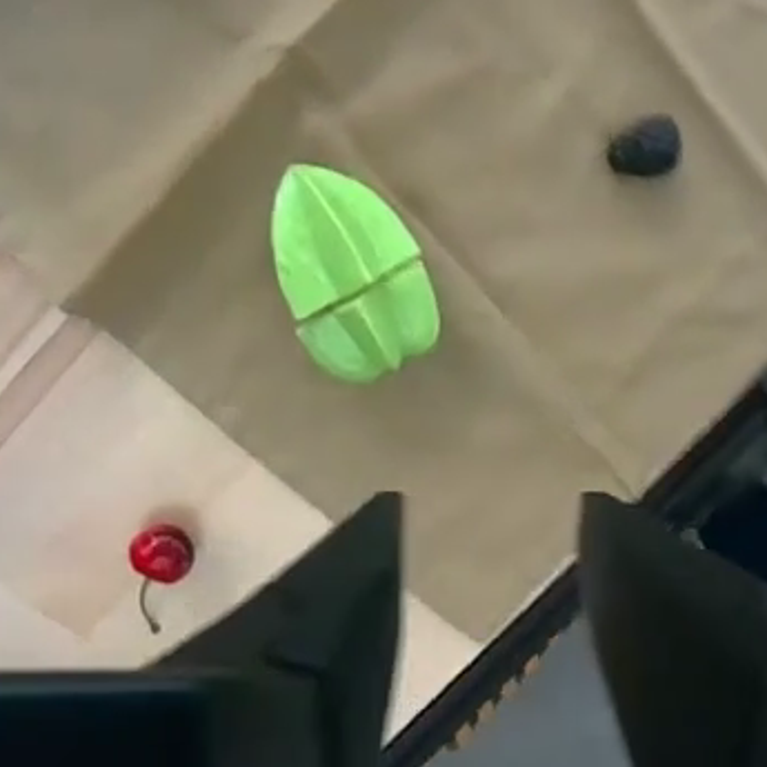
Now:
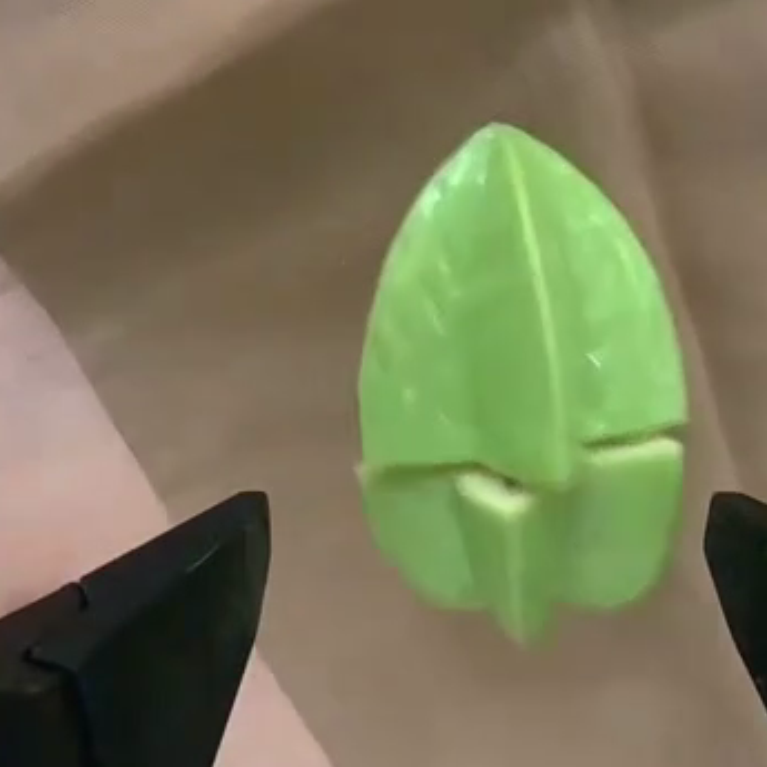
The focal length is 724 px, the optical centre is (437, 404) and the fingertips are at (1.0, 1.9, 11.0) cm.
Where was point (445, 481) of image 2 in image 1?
[331, 313]
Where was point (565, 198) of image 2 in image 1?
[332, 183]
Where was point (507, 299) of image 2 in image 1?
[325, 228]
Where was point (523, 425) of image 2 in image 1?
[353, 274]
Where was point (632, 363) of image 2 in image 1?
[387, 235]
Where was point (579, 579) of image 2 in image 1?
[407, 339]
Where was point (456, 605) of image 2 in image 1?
[362, 376]
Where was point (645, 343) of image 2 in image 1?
[388, 225]
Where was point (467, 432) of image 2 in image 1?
[334, 287]
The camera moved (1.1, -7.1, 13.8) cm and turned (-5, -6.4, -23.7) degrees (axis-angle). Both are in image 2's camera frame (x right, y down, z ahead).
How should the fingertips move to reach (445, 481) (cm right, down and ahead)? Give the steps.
In image 1: (331, 313)
Lens distortion: small
Corrected for the turn = (331, 313) rotated by (5, 6.4, 23.7) degrees = (468, 232)
Parallax in y = 232 - 481 = -249 px
Pixels from centre = 232 - 404 = -172 px
Depth = (focal length * move down - pixels from centre * move ahead) / parallax = (724 * (-7.1) - (-172) * 13.8) / (-249) = (-5140.4 - (-2373.6)) / (-249) = -2766.8 / (-249) = 11.1 cm
Right of the camera = (x - centre x) * depth / focal length = (445 - 437) * 11.1 / 724 = 0.1 cm
Down from the camera = (y - centre y) * depth / focal length = (481 - 404) * 11.1 / 724 = 1.2 cm
From the fingertips = (right, down, depth) - fingertips = (0.1, 1.2, 11.1) - (1.0, 1.9, 11.0) = (-0.9, -0.7, 0.1) cm
Between the fingers? yes
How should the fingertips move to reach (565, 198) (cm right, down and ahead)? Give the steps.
In image 1: (332, 183)
Lens distortion: too large to triangulate
Depth ~ 10.2 cm
Right of the camera = (x - centre x) * depth / focal length = (565 - 437) * 10.2 / 724 = 1.8 cm
Down from the camera = (y - centre y) * depth / focal length = (198 - 404) * 10.2 / 724 = -2.9 cm
From the fingertips = (right, down, depth) - fingertips = (1.8, -2.9, 10.2) - (1.0, 1.9, 11.0) = (0.8, -4.8, -0.8) cm
Between the fingers? no
